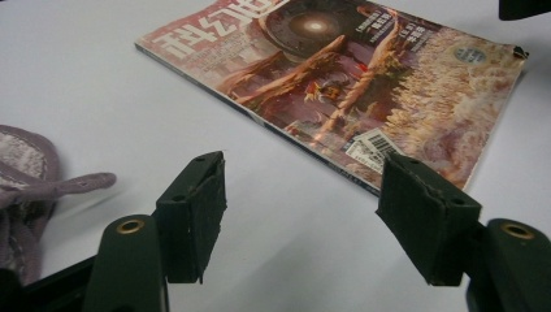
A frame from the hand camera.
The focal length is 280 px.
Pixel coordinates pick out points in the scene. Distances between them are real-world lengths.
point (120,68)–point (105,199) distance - 4.8 inches.
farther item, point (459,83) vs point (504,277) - Point (459,83).
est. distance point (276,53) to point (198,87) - 2.7 inches.
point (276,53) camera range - 8.9 inches.
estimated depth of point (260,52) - 9.0 inches.
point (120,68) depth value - 8.7 inches.
